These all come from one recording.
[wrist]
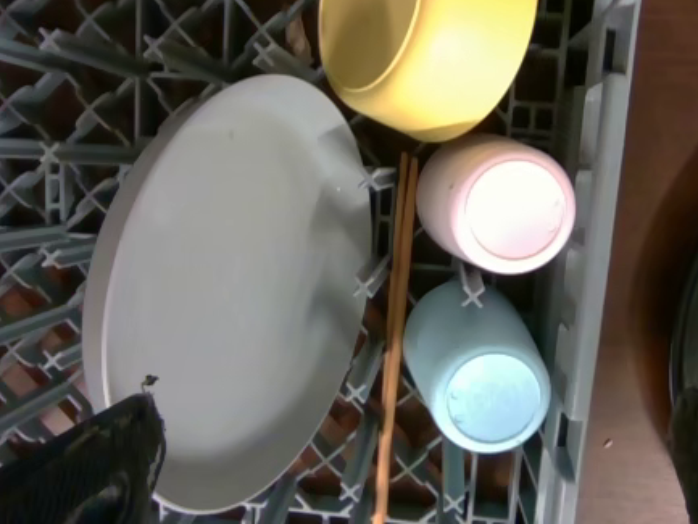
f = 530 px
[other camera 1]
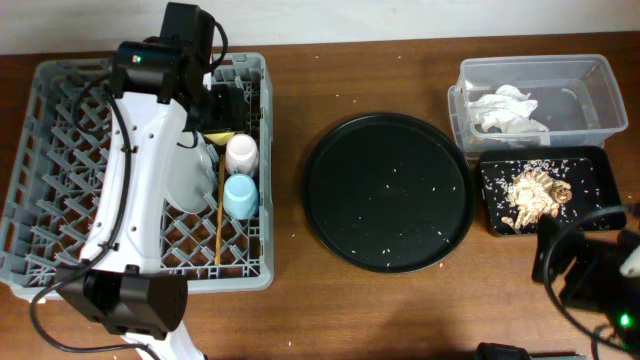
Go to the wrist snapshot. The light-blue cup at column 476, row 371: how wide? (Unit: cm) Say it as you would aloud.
six centimetres

